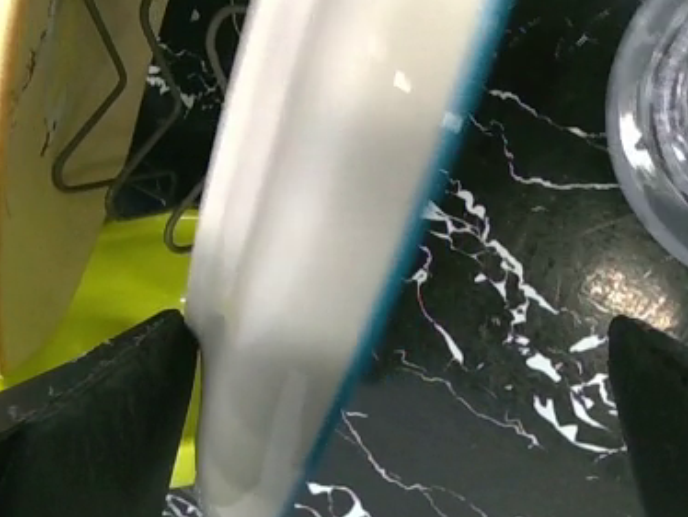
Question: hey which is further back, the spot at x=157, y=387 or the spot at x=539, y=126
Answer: the spot at x=539, y=126

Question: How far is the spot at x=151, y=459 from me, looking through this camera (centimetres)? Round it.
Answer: 12 cm

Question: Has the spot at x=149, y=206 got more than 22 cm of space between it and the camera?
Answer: yes

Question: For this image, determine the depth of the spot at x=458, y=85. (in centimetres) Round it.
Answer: 9 cm

